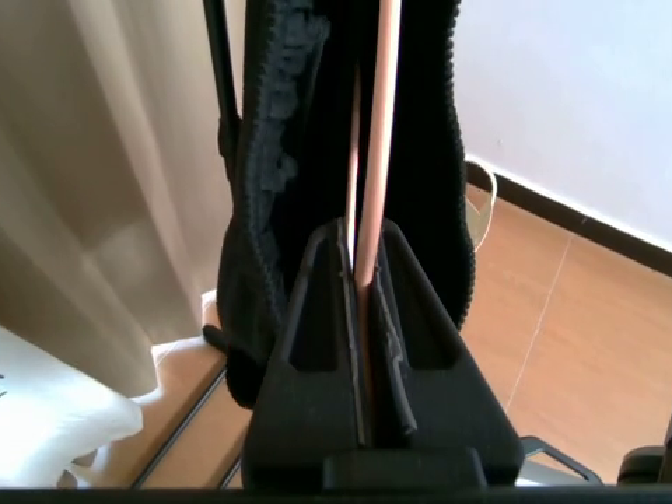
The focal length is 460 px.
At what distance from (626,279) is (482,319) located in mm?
543

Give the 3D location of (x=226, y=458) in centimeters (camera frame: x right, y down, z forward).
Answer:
(-25.7, 48.2, 105.0)

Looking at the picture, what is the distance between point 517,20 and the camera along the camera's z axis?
1.236 metres

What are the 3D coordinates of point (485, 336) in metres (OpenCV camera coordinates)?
(0.444, 0.254, 1.386)

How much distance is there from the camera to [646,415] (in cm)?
128.6

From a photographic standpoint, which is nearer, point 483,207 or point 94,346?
point 94,346

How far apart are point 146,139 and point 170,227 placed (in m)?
0.217

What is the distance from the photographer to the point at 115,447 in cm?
103.9

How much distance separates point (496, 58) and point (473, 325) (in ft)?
2.587

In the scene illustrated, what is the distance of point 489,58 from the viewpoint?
1344mm

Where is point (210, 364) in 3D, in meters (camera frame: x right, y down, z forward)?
(-0.327, 0.293, 1.173)

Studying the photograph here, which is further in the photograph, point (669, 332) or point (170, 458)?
point (669, 332)

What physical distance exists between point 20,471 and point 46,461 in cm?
6.2

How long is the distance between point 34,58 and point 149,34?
0.526 feet

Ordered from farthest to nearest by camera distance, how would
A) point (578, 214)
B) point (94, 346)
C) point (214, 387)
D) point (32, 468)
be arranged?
point (578, 214)
point (214, 387)
point (94, 346)
point (32, 468)

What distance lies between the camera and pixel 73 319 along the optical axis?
0.714m

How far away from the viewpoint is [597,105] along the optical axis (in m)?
1.298

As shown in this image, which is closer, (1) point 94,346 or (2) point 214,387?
(1) point 94,346

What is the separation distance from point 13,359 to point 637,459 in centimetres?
57.6

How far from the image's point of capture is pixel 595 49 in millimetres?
1196

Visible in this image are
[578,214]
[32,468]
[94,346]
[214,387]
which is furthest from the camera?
[578,214]

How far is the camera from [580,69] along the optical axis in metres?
1.251

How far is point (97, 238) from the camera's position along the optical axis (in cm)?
72.4
